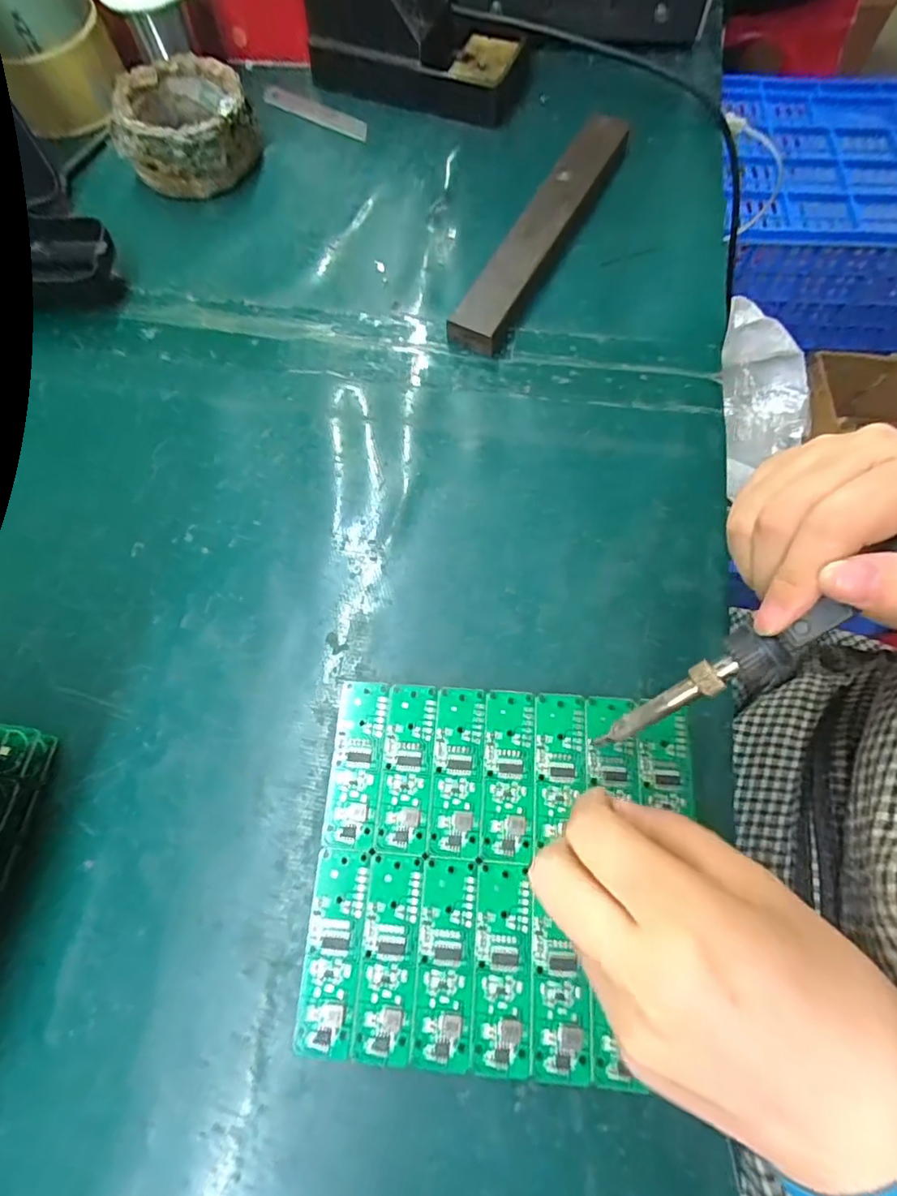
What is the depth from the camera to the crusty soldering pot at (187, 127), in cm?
37.6
